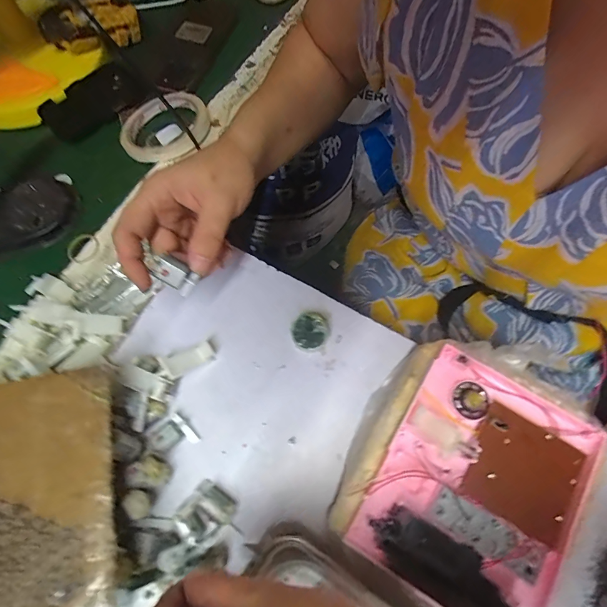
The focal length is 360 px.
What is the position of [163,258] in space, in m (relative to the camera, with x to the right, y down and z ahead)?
(-0.099, -0.032, 0.251)

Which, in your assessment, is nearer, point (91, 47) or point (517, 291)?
point (517, 291)

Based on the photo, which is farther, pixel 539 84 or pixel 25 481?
pixel 25 481

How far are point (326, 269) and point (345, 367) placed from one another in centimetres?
82.1

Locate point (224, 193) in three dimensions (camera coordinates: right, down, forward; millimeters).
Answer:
(-57, -80, 258)

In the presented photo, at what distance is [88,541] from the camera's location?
0.732 ft

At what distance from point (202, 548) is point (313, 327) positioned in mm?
192

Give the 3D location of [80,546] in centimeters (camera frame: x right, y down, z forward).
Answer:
(-13.9, 15.2, 22.2)

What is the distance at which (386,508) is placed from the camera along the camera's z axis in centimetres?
26.1

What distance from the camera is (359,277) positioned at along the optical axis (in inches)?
17.35

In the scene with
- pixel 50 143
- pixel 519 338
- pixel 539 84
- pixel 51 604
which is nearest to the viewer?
pixel 539 84

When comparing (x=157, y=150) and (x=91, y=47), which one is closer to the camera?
(x=157, y=150)

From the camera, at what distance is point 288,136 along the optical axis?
13.43 inches

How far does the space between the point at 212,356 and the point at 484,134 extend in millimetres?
266

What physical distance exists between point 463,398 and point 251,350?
7.18 inches

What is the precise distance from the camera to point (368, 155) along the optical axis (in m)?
0.964

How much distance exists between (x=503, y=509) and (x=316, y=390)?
162 mm

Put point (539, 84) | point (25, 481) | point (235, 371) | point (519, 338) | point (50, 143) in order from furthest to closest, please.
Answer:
point (50, 143)
point (519, 338)
point (235, 371)
point (25, 481)
point (539, 84)

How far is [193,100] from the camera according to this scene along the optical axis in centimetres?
40.5

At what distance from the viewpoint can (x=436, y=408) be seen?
285mm

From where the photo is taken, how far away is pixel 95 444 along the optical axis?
0.797ft

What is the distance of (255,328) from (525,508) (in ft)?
0.830

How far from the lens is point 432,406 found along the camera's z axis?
287 millimetres
